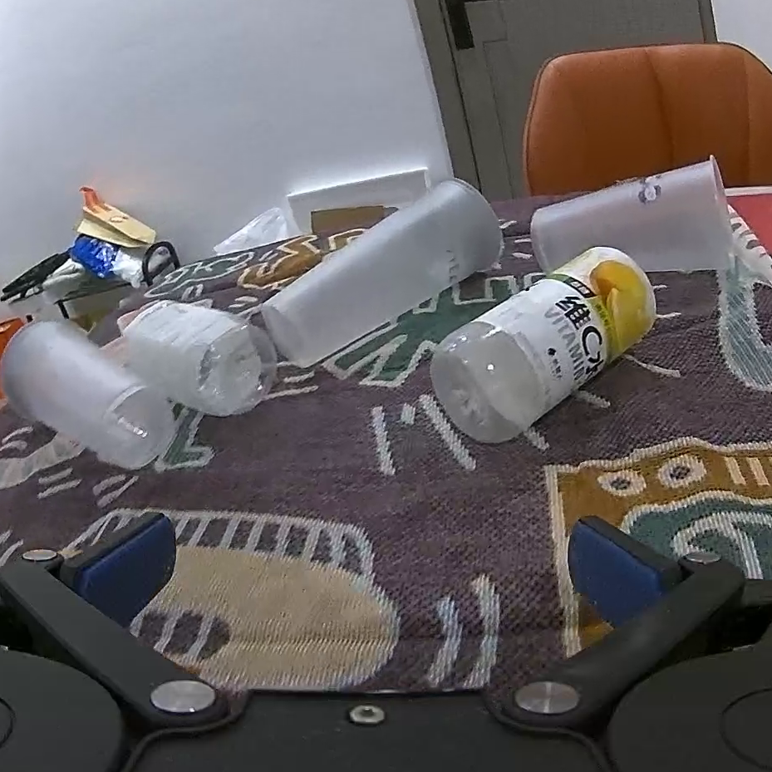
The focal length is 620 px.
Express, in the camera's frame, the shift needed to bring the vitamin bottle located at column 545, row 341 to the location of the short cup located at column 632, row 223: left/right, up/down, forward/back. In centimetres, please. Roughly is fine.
Right: 11 centimeters, up: 9 centimeters, forward: 12 centimeters.
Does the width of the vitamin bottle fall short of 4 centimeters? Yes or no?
No.
